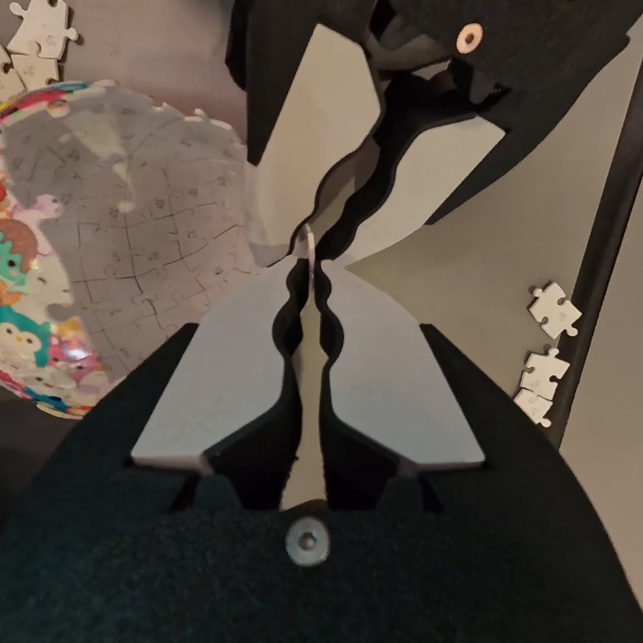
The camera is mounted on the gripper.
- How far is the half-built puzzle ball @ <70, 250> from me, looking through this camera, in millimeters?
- Somewhere near 86 mm.
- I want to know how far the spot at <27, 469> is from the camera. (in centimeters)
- The camera is 23.8 cm from the spot at <27, 469>.
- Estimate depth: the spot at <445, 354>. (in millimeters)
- Looks like 88 mm.
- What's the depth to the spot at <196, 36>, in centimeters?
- It's about 18.4 cm away.
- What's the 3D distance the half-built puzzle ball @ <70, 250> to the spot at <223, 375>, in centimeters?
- About 5.0 cm, straight-line.
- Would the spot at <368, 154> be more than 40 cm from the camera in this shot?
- No.
